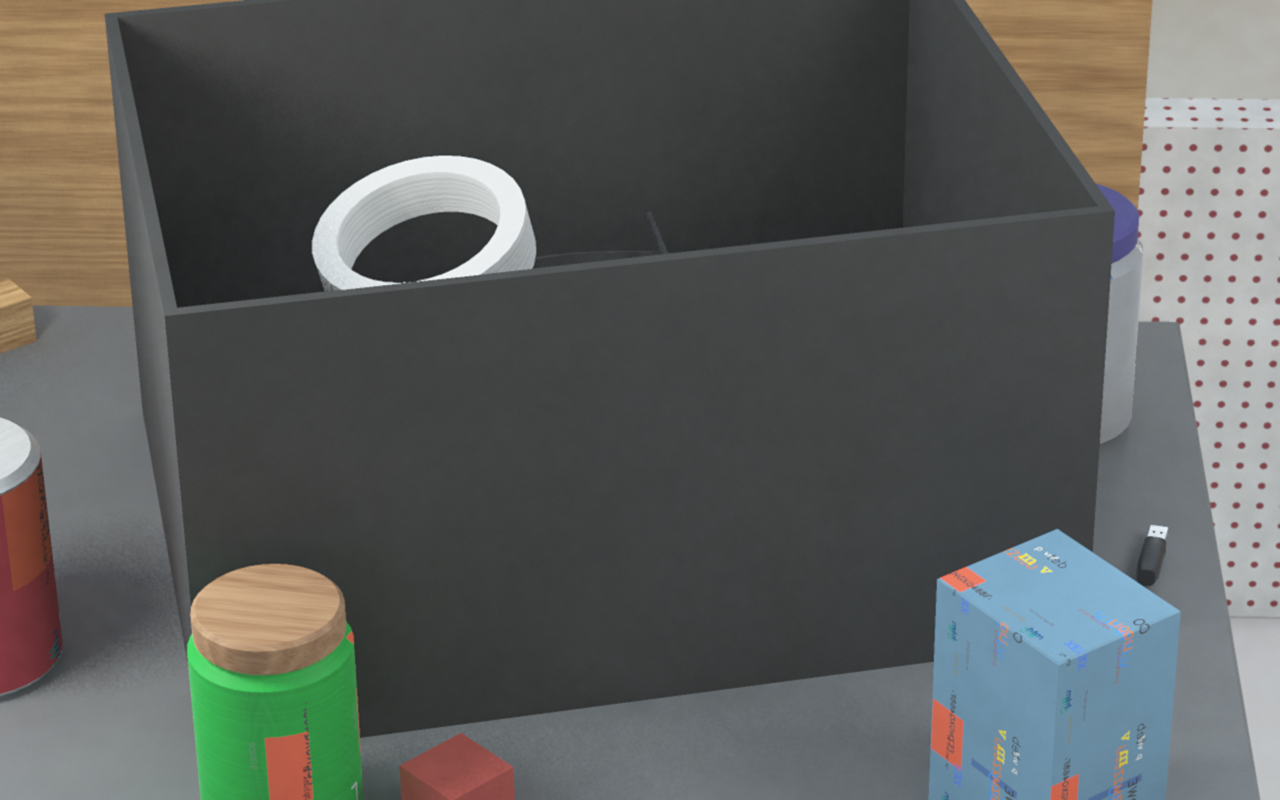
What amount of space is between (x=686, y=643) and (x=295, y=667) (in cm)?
20.6

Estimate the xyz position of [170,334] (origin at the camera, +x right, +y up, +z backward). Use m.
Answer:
(-0.189, 0.026, -1.423)

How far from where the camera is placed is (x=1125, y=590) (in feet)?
4.651

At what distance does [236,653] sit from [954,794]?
303 mm

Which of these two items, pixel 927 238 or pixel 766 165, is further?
pixel 766 165

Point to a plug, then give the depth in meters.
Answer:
(1152, 556), 1.640 meters

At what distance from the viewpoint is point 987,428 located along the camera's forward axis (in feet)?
5.020

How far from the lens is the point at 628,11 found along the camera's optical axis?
1.722 meters

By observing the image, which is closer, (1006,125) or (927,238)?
(927,238)

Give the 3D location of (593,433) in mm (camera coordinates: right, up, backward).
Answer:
(-20, -14, -1489)

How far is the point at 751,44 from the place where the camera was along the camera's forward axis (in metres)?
1.745

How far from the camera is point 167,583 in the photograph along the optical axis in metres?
1.649

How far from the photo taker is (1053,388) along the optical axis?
152.7 cm

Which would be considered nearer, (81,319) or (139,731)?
(139,731)

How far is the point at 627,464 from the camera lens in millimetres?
1500

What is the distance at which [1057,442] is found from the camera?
5.058 ft

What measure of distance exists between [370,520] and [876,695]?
24.6 cm

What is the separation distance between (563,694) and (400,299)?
0.216m
